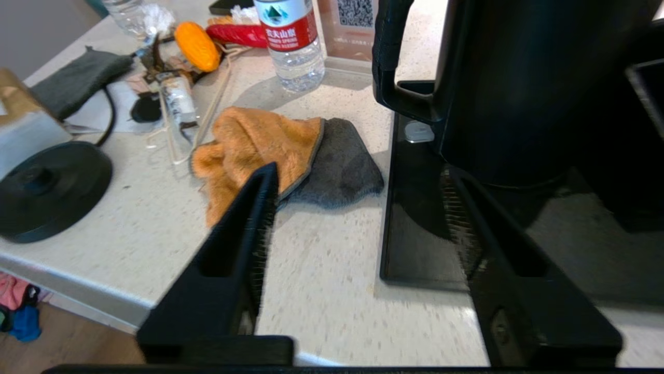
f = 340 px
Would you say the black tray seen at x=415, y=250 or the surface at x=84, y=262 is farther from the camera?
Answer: the surface at x=84, y=262
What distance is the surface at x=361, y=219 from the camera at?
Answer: 31.4 cm
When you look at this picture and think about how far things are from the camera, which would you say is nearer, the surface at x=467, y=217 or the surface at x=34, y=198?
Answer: the surface at x=467, y=217
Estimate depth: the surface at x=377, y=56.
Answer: 26.2 cm
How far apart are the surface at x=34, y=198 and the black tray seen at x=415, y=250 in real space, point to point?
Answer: 40.3 cm
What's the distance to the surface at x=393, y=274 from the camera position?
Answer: 27.2 cm
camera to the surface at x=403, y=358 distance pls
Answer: 24.4 cm
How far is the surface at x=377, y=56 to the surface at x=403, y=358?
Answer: 22.5 cm
